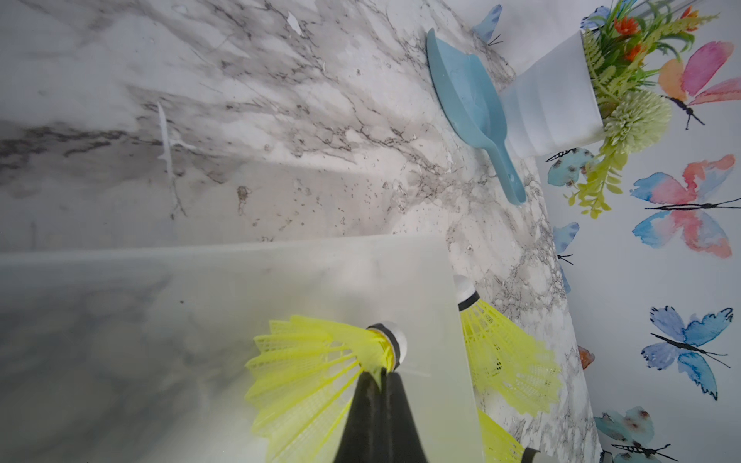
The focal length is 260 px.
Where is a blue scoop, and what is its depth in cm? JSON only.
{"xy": [477, 92], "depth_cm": 34.2}
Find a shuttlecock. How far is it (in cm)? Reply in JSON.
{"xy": [513, 365], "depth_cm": 21.0}
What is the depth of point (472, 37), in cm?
38.8
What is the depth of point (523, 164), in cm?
45.8
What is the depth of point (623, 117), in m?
0.285
